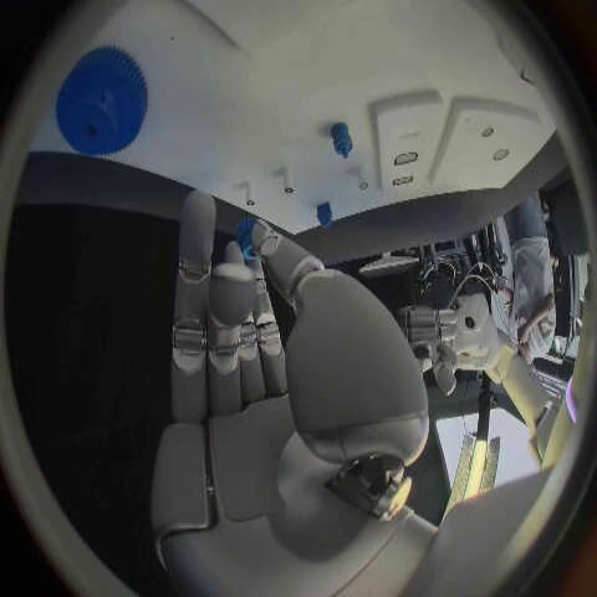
Q: Could you figure out which of the spot at pixel x=228, y=154 and the spot at pixel x=271, y=204 is farther away?
A: The spot at pixel x=271, y=204.
Q: The spot at pixel x=228, y=154 is how far from the spot at pixel x=271, y=204? A rough figure will do. Say it as you would aloud.
A: Nine centimetres.
Q: Depth reading at the spot at pixel x=251, y=162? A rough figure will do. Say it as you would aloud.
A: Twelve centimetres.
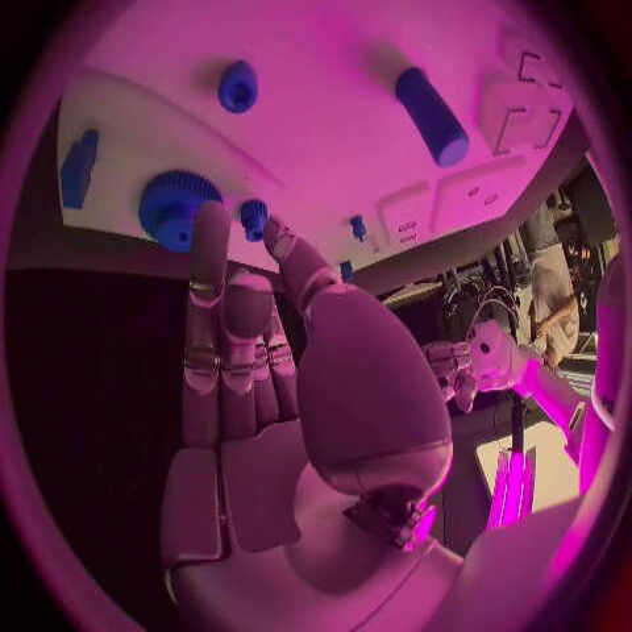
Q: Could you figure out which of the small blue stud seen at x=253, y=216 and the spot at pixel x=396, y=194 is farther away?
A: The spot at pixel x=396, y=194.
Q: The spot at pixel x=393, y=266 is how far from the small blue stud seen at x=253, y=216? A rough figure will do. Say it as you would aloud.
A: Thirty-two centimetres.
Q: Depth reading at the spot at pixel x=254, y=157? A rough figure will do. Say it as you would aloud.
A: Eight centimetres.
